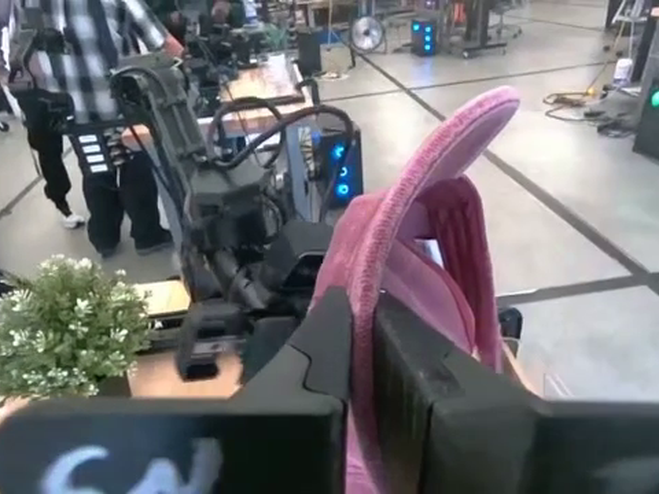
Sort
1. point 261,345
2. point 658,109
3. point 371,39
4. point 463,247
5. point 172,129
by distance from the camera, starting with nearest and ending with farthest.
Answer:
point 463,247
point 261,345
point 172,129
point 658,109
point 371,39

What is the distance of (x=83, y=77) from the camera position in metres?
1.86

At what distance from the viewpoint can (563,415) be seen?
0.118 feet

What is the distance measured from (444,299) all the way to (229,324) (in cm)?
20.0

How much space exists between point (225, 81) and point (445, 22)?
464.5cm

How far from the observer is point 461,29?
18.841 feet

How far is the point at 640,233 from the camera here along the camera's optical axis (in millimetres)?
2390

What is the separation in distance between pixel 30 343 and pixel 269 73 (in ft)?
6.68

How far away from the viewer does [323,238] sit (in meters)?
0.34

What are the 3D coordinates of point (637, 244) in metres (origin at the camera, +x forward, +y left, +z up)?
(2.310, -1.566, 0.010)

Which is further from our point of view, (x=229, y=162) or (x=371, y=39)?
(x=371, y=39)

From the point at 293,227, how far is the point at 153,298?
53.0 cm

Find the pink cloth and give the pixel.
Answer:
(423, 235)

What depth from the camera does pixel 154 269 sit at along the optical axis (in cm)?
226.6

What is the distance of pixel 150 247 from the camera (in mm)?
2431

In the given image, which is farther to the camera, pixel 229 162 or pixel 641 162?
pixel 641 162

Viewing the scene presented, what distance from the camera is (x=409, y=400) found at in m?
0.07

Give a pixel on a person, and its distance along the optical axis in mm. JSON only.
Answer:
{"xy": [92, 83], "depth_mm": 1883}

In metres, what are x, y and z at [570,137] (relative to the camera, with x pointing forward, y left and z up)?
(3.612, -1.921, 0.872)
